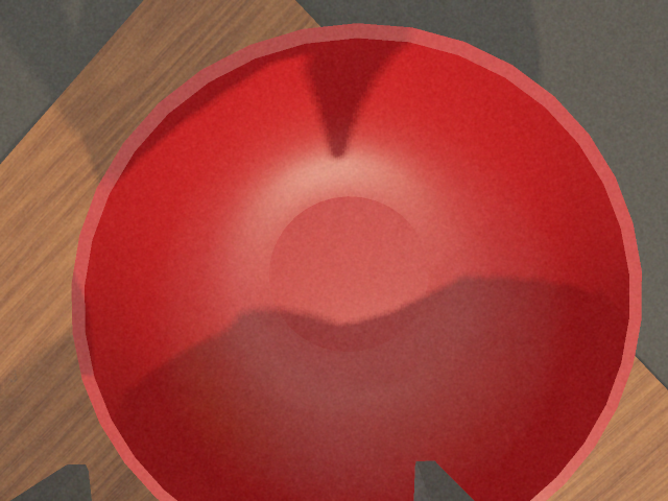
Input: How much distance separates the camera from point (x=144, y=123) in m? Tell me briefly.
Output: Its depth is about 0.116 metres.
Input: How much distance separates the camera from the bowl at (x=356, y=278) in m? Tell me briefly.
Output: Its depth is about 0.176 metres.
Input: How much distance separates the camera from point (x=241, y=182) in m? Tell me briefly.
Output: Its depth is about 0.161 metres.
Input: How much distance separates the camera from point (x=117, y=444) in m? Tell me briefly.
Output: Its depth is about 0.130 metres.
Input: How much distance separates the camera from point (x=578, y=433) in m? Tell me briefly.
Output: Its depth is about 0.136 metres.
